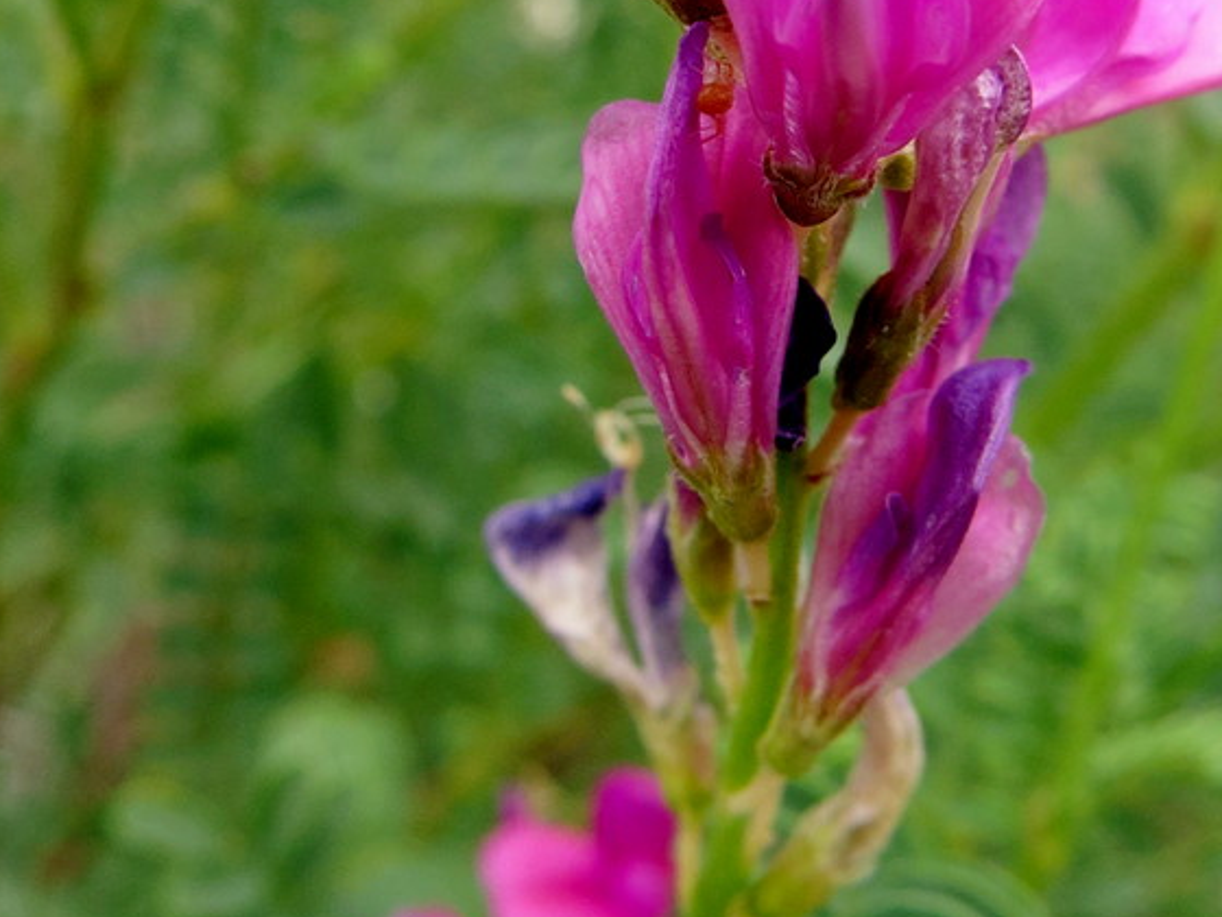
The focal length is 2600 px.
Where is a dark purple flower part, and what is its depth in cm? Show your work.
Position in the image: (695, 278)
Opposite edges: (679, 42), (743, 536)
Apparent size = √((743 - 679)² + (536 - 42)²) = 498 px
Physical size ≈ 1.4 cm
Depth = focal length · physical size / apparent size = 2600 · 1.4 / 498 = 7.3 cm
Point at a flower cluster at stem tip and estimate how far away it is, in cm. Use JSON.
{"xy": [753, 193], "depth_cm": 7.4}
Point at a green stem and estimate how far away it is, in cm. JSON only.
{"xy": [1170, 448], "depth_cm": 11.1}
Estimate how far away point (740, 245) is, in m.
0.074
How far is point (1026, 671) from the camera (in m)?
0.132
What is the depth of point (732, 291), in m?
0.074
